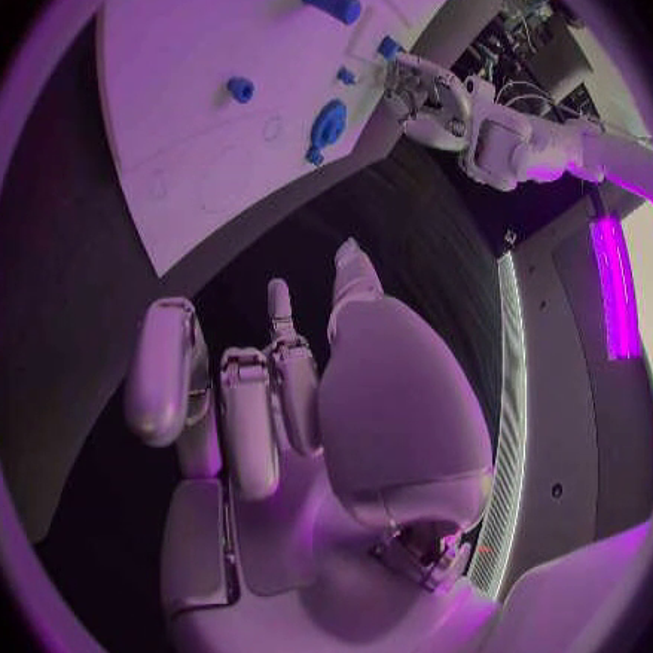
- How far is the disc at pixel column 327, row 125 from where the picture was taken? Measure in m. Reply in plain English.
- The disc at pixel column 327, row 125 is at a depth of 0.207 meters.
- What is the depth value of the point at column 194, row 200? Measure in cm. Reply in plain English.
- The point at column 194, row 200 is at a depth of 14.2 centimeters.
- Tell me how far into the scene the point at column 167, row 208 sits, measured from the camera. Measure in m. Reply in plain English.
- The depth of the point at column 167, row 208 is 0.122 meters.
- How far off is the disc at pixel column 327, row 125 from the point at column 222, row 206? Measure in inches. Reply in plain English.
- Between the point at column 222, row 206 and the disc at pixel column 327, row 125, the distance is 6.1 inches.
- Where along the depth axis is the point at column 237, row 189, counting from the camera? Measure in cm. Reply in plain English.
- The estimated depth of the point at column 237, row 189 from the camera is 18.4 centimeters.
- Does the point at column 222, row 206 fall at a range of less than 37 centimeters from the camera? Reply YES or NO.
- YES
